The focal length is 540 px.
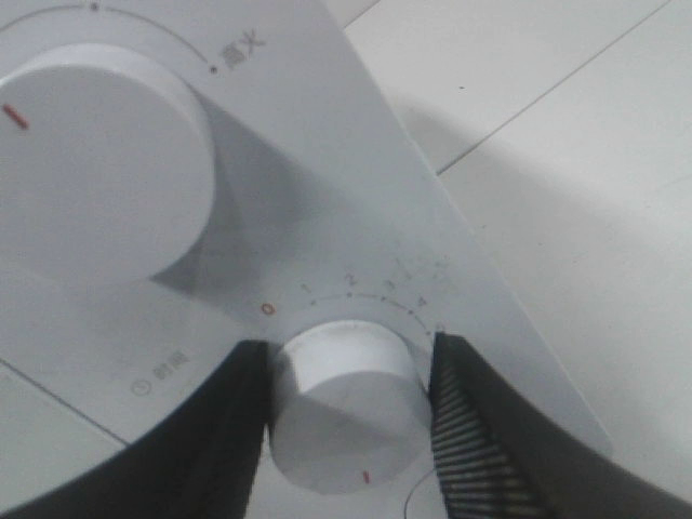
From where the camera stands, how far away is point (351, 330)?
0.122 m

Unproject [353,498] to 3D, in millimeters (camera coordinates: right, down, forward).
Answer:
(2, 76, 158)

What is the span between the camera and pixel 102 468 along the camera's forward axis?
2.77 inches

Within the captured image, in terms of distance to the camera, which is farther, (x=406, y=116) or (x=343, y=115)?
(x=406, y=116)

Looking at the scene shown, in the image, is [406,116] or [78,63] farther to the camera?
[406,116]

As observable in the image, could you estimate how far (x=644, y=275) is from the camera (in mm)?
248

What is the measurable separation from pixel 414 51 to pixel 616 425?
0.569m

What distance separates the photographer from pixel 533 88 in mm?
436

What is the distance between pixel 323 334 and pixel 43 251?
0.058 meters

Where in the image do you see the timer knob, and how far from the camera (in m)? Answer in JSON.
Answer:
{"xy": [344, 416], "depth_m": 0.111}

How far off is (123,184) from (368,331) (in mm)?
61

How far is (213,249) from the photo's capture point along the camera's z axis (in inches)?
4.60

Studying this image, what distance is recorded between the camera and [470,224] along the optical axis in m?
0.355

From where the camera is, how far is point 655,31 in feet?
1.281

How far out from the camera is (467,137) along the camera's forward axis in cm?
44.0

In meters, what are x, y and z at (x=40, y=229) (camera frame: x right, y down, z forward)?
(-0.051, -0.001, 0.092)

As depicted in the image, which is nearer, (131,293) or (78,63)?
(78,63)

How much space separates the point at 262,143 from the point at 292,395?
5.2 cm
